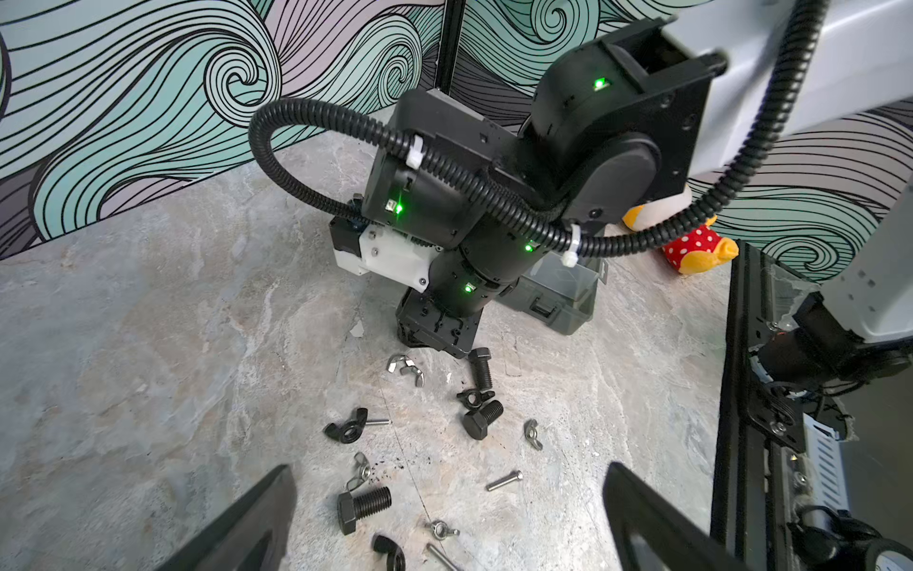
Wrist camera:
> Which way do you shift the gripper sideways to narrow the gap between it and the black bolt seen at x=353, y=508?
left
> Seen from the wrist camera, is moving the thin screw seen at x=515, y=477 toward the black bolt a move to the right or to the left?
left
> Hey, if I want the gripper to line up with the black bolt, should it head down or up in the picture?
down
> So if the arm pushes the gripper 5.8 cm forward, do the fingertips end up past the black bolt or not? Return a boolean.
false
